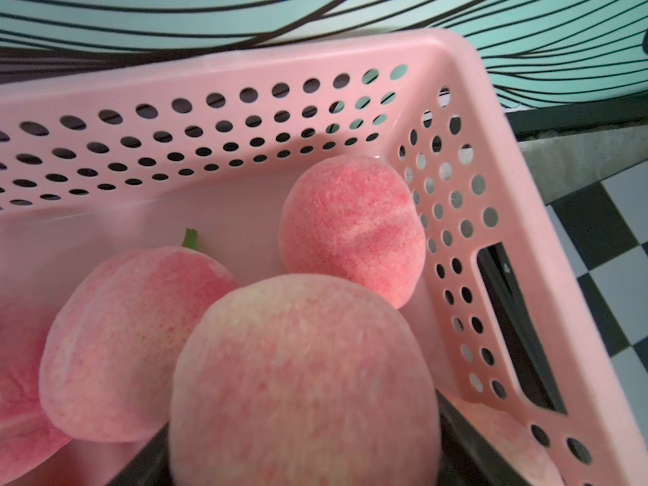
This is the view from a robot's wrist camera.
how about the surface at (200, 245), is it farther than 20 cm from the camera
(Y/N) N
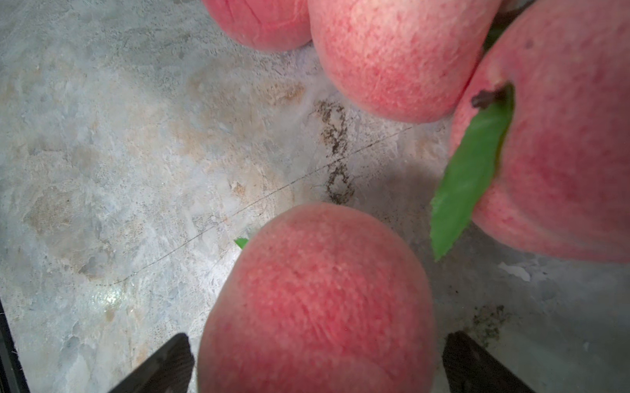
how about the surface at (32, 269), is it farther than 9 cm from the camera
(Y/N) Y
